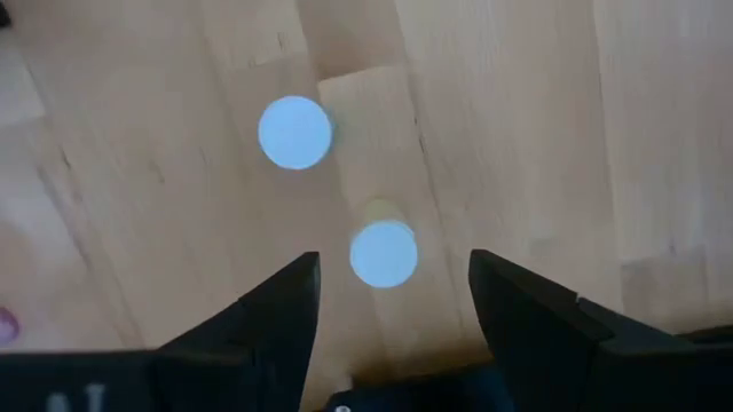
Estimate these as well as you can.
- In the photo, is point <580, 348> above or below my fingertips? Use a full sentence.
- Point <580, 348> appears below the fingertips in the photo.
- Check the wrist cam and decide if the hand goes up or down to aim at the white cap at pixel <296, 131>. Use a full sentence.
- To face the white cap at pixel <296, 131> head-on, the arm should shift in its camera frame up.
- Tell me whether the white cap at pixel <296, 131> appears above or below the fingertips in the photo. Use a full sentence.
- In the photo, the white cap at pixel <296, 131> is above the fingertips.
